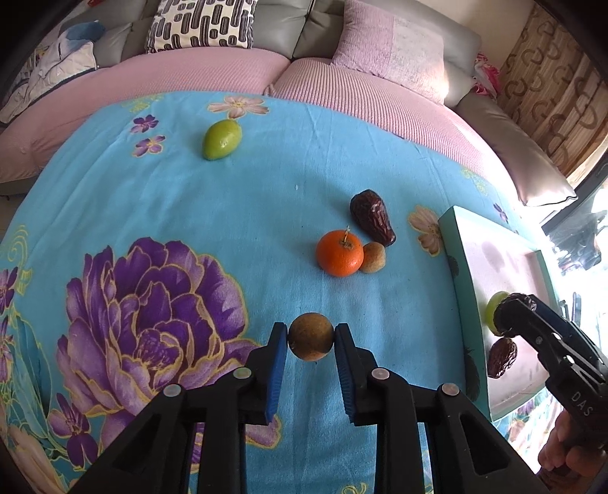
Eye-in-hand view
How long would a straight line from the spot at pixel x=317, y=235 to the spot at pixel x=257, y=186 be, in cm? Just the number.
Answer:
7.4
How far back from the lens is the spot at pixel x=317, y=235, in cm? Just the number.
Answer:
19.5
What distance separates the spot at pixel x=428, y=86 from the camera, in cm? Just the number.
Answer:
50.5
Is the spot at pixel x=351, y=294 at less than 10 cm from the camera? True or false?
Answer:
false
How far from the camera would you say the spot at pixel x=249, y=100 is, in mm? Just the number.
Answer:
277
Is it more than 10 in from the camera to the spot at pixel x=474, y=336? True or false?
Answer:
false
